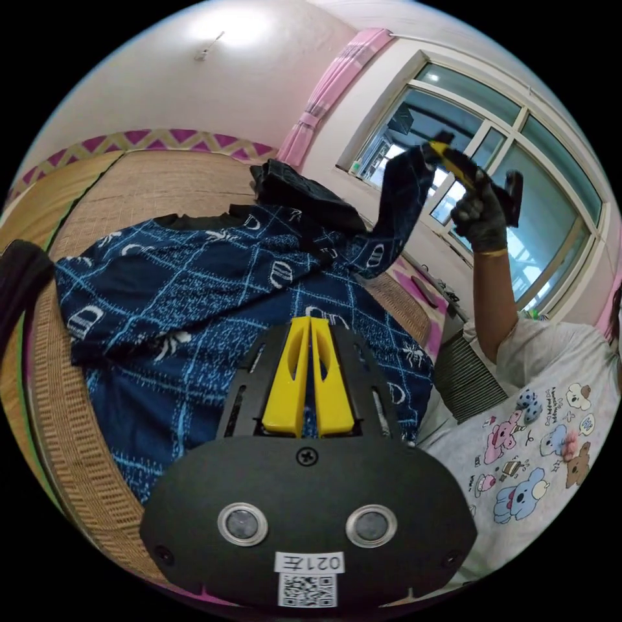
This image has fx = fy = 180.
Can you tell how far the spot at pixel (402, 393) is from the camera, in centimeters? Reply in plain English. Looks like 30.9 cm.
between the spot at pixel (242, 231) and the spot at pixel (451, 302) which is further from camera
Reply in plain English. The spot at pixel (451, 302), it's more distant.
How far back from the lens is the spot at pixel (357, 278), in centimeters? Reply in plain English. Depth: 52.5 cm.
